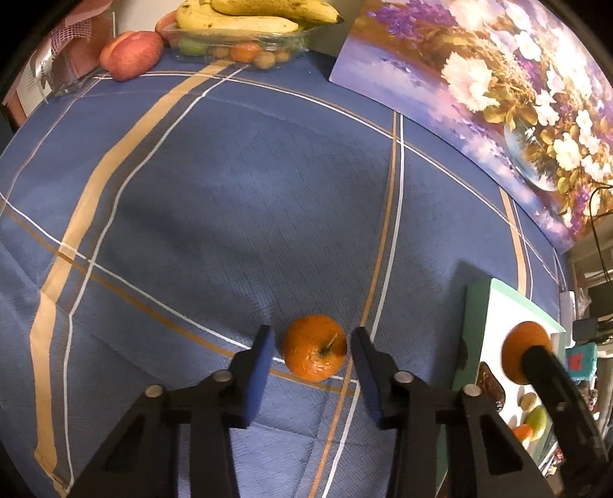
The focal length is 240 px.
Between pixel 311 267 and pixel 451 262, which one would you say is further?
pixel 451 262

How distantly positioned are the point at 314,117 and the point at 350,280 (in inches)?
5.96

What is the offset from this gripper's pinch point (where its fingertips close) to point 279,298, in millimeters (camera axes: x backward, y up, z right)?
(-6, 17, -17)

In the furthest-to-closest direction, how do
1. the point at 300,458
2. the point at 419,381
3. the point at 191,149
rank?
the point at 191,149, the point at 300,458, the point at 419,381

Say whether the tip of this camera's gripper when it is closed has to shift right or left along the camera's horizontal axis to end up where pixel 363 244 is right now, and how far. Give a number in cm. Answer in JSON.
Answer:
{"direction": "right", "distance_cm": 3.7}

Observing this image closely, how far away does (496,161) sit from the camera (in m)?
0.23

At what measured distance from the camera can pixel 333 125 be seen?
0.18m

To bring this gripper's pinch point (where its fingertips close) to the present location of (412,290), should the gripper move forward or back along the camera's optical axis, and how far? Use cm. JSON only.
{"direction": "forward", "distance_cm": 3.1}

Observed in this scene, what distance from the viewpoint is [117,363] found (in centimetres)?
9.9

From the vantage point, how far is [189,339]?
0.385ft

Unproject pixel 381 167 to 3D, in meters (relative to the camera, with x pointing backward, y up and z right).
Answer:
(-0.184, 0.088, 0.062)

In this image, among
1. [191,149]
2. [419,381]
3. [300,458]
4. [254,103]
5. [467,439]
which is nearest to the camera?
[467,439]

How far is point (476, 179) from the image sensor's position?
0.769ft

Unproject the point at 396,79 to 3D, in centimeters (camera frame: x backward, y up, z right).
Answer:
(-19.1, 21.9, 10.0)

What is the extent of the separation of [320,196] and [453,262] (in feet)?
0.42

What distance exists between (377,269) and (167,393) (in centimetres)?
14.2

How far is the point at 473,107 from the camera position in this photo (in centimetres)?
18.3

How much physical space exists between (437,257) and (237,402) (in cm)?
17.8

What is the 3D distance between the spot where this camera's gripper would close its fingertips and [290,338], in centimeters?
1.8

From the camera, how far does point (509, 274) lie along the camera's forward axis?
0.20m

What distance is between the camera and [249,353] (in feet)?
0.30

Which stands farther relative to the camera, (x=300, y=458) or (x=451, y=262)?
(x=451, y=262)

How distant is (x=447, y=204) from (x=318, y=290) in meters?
0.16

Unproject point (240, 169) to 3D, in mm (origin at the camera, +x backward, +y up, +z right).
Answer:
(-151, 71, -49)

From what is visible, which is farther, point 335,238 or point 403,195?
point 403,195

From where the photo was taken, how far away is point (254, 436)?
0.11 m

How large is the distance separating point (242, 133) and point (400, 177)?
140 millimetres
